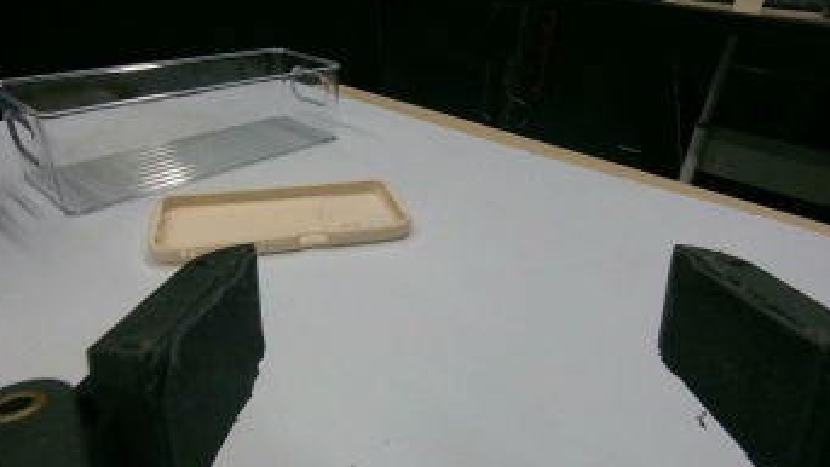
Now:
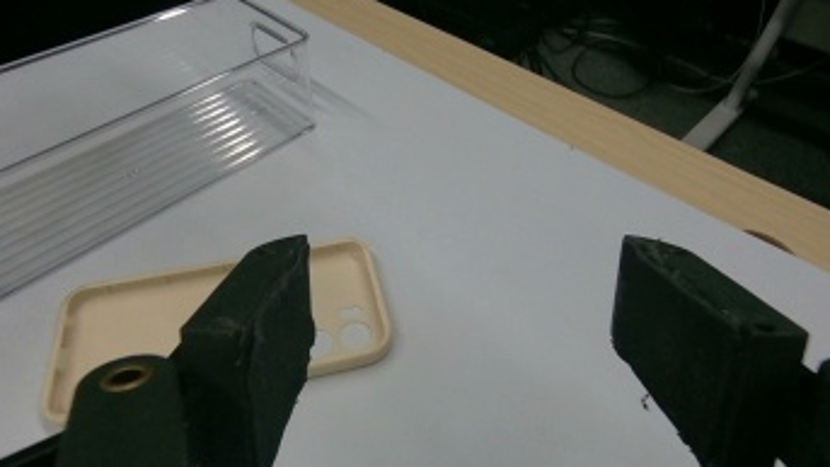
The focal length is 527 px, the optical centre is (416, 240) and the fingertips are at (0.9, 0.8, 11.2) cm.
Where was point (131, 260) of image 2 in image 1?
[205, 191]
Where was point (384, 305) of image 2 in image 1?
[403, 207]
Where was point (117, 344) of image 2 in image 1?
[197, 232]
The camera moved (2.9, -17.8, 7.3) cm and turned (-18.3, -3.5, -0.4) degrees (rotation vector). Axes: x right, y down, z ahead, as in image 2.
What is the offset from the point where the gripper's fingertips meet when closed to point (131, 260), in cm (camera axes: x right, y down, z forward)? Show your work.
In image 1: (205, 191)
Lens distortion: small
With the camera's turn undone = (205, 191) rotated by (18.3, 3.5, 0.4) degrees = (226, 11)
Disparity in y = 11 − 260 = -249 px
Pixels from centre = 11 − 240 = -229 px
Depth = (focal length × move down − pixels from centre × move ahead) ÷ disparity = (527 × (-17.8) − (-229) × 7.3) ÷ (-249) = (-9380.6 − (-1671.7)) ÷ (-249) = -7708.9 ÷ (-249) = 31.0 cm
Right of the camera = (x − centre x) × depth ÷ focal length = (131 − 416) × 31.0 ÷ 527 = -16.8 cm
Down from the camera = (y − centre y) × depth ÷ focal length = (260 − 240) × 31.0 ÷ 527 = 1.2 cm
Offset = (right, down, depth) − fingertips = (-16.8, 1.2, 31.0) − (0.9, 0.8, 11.2) = (-17.7, 0.4, 19.8) cm
Between the fingers? no
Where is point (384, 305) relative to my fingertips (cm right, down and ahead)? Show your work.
In image 1: (403, 207)
Lens distortion: small
With the camera's turn undone = (403, 207) rotated by (18.3, 3.5, 0.4) degrees = (437, 28)
Disparity in y = 28 − 305 = -277 px
Pixels from centre = 28 − 240 = -212 px
Depth = (focal length × move down − pixels from centre × move ahead) ÷ disparity = (527 × (-17.8) − (-212) × 7.3) ÷ (-277) = (-9380.6 − (-1547.6)) ÷ (-277) = -7833 ÷ (-277) = 28.3 cm
Right of the camera = (x − centre x) × depth ÷ focal length = (384 − 416) × 28.3 ÷ 527 = -1.7 cm
Down from the camera = (y − centre y) × depth ÷ focal length = (305 − 240) × 28.3 ÷ 527 = 3.5 cm
Offset = (right, down, depth) − fingertips = (-1.7, 3.5, 28.3) − (0.9, 0.8, 11.2) = (-2.6, 2.7, 17.1) cm
Between the fingers? no
